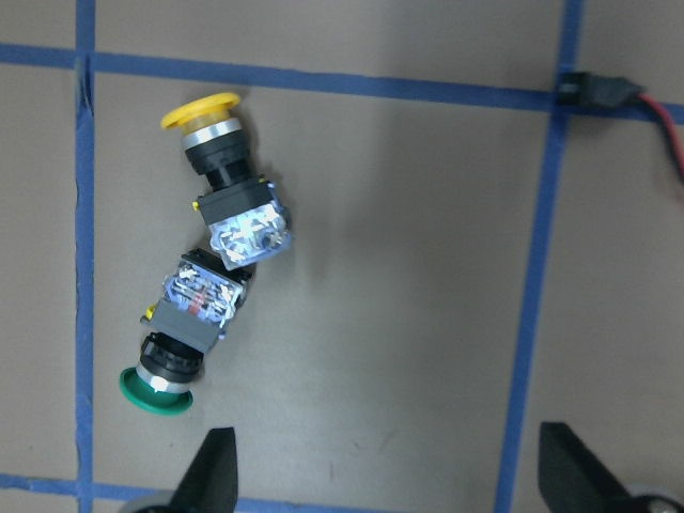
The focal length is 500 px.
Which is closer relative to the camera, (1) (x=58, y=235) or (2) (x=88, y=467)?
(1) (x=58, y=235)

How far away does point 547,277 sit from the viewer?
0.874ft

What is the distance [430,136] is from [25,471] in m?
0.300

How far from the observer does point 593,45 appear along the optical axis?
0.245 metres

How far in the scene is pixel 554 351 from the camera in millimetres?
273

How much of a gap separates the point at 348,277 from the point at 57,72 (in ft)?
0.597

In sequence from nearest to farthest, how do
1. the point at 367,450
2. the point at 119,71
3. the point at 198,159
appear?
the point at 198,159 → the point at 119,71 → the point at 367,450

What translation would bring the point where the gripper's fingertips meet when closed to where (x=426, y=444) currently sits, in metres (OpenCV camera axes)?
(0.035, 0.049, 0.124)

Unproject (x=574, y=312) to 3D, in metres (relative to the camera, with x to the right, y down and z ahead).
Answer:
(0.125, 0.029, 0.270)

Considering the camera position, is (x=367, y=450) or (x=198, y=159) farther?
(x=367, y=450)

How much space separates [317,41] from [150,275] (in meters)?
0.151

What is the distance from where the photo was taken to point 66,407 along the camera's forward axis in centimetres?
28.2

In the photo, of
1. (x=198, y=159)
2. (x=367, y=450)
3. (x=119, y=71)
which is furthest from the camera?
(x=367, y=450)

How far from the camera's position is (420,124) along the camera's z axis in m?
0.253

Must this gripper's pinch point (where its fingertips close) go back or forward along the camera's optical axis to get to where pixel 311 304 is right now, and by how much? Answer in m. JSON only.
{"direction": "forward", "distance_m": 0.110}

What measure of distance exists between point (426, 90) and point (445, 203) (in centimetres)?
5.8

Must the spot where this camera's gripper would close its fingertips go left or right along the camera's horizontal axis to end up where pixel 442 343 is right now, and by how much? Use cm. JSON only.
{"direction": "right", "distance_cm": 4.2}

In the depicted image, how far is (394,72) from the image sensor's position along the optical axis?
248mm

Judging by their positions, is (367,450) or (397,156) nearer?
(397,156)

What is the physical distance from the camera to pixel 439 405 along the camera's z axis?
11.03 inches

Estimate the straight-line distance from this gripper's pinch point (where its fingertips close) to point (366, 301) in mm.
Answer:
115

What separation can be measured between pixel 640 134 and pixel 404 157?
121 mm

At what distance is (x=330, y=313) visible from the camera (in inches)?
10.69

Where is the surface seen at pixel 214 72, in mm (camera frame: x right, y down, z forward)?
(-66, -94, 249)

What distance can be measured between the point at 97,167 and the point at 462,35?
0.197 m

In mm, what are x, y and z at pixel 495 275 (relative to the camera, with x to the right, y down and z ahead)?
(81, 9, 267)

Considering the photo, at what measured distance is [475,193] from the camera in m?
0.259
